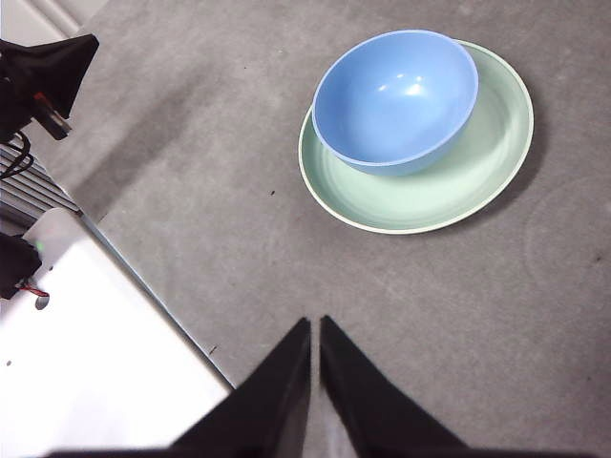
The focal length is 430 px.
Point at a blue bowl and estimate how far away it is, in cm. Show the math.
Location: (395, 99)
Opposite edges: (354, 166), (435, 32)
Apparent span = sqrt((435 - 354)^2 + (166 - 32)^2) = 157 px
True span: about 13.4 cm
Depth = focal length * true span / apparent span = 430 * 13.4 / 157 = 36.7 cm
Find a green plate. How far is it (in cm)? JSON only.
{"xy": [430, 199], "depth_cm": 36.6}
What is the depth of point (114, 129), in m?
0.55
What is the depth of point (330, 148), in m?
0.35
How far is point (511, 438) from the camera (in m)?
0.28
